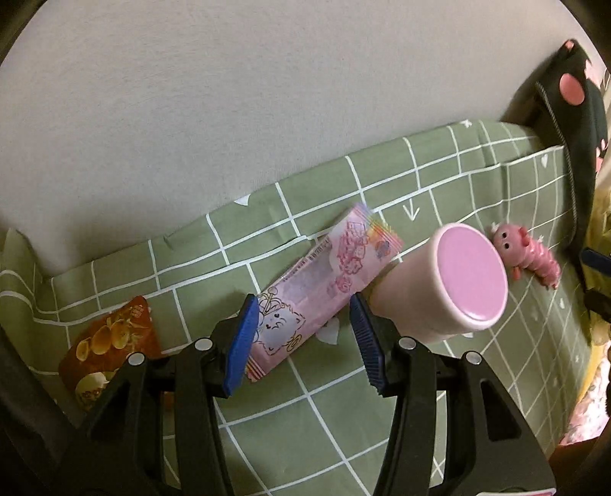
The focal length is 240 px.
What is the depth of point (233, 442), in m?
0.08
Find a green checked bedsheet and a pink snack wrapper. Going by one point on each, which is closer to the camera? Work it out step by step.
Green checked bedsheet: pixel (308, 429), depth ≈ 9.0 cm
Pink snack wrapper: pixel (296, 305), depth ≈ 11.7 cm
Comparison: 9.0 < 11.7
Closer: green checked bedsheet
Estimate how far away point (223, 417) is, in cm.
8.9
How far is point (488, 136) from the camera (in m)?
0.14
